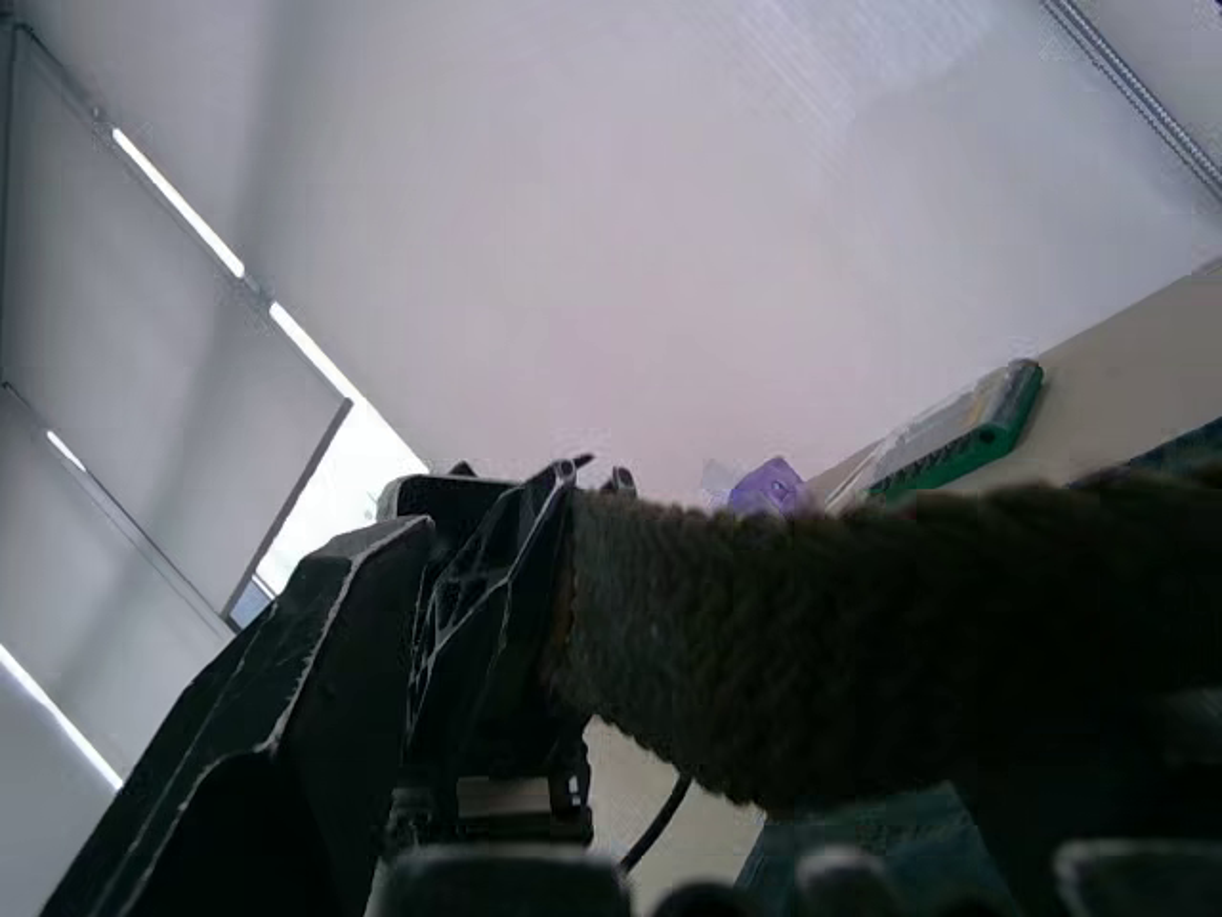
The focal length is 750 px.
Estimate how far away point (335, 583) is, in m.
0.074
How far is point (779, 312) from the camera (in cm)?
104.2
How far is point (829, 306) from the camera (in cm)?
98.8
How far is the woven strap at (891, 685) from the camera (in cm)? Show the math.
Actual span ≈ 2.7 cm
Edge pixels: (886, 510), (895, 789)
Apparent span = √((895 - 886)² + (789 - 510)²) = 279 px
Distance = focal length × actual span / apparent span = 750 × 2.7 / 279 = 7.3 cm
